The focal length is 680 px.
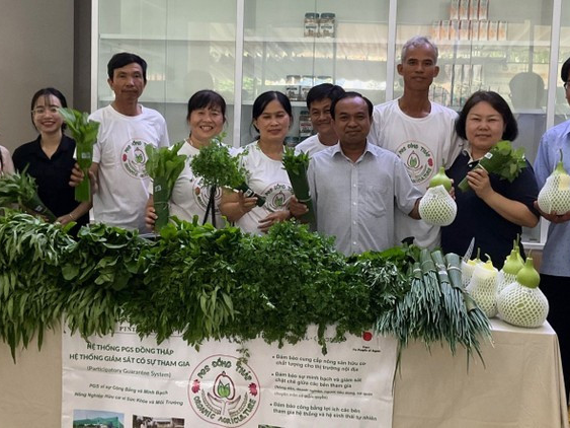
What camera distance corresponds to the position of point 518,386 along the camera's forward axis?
6.33 feet

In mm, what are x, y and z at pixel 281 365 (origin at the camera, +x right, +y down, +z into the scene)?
(-9, 450, 2009)

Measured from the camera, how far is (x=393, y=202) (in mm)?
2719

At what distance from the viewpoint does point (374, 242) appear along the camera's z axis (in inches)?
105

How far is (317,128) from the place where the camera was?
3.17 metres

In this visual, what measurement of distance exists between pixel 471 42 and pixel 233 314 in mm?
2795

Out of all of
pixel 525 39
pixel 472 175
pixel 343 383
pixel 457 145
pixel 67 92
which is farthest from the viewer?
pixel 67 92

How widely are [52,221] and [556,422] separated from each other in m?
1.95

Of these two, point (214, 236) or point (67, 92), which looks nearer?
point (214, 236)

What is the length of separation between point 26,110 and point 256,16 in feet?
5.80

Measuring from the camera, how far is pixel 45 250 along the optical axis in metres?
2.03

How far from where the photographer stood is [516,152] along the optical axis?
2.33 meters

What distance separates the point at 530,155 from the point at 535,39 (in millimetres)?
700

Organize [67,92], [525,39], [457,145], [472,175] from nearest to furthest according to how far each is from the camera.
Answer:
1. [472,175]
2. [457,145]
3. [525,39]
4. [67,92]

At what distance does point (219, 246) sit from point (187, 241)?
10 cm

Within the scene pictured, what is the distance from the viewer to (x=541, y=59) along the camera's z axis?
3.99 m

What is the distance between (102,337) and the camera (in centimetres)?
207

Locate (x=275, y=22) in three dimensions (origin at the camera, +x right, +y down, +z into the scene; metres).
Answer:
(-0.06, -1.21, 4.28)

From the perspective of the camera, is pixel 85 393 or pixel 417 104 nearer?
pixel 85 393

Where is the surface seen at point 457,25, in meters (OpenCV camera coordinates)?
(1.04, -1.13, 4.04)

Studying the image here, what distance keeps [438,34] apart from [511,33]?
1.45ft

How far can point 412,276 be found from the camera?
1.99 metres

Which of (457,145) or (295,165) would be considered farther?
(457,145)
